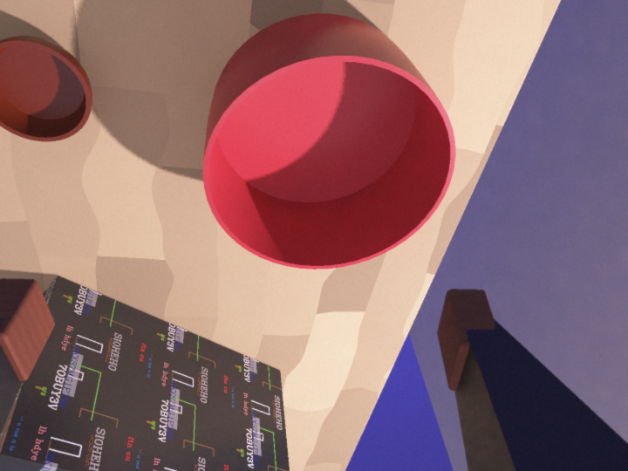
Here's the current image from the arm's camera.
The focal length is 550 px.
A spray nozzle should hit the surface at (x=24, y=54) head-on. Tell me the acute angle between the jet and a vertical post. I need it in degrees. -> 0
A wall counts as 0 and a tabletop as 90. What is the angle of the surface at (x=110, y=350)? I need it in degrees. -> 0
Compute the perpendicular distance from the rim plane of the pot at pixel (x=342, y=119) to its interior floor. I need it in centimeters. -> 5.3
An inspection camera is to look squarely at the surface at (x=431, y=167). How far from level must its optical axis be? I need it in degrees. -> 2
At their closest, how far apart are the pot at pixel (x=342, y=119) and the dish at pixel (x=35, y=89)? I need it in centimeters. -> 5.5
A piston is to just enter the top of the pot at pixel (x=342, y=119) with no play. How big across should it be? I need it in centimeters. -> 11.4
